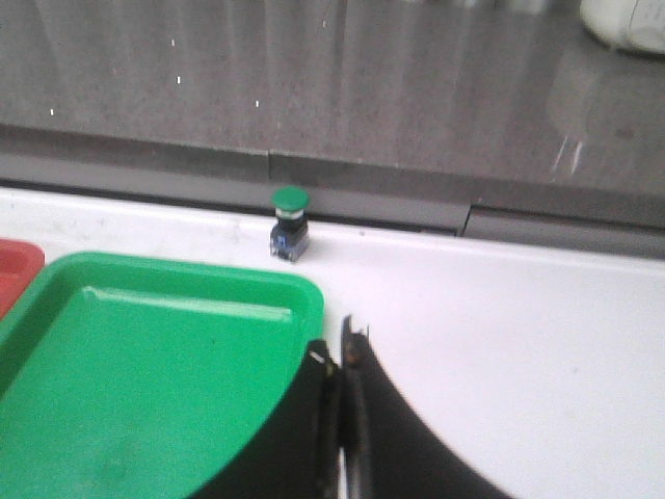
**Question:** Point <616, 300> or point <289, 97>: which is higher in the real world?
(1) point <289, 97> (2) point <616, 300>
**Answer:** 1

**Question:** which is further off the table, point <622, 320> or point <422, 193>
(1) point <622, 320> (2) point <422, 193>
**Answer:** 2

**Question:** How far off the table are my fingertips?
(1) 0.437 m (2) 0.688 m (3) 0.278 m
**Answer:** 3

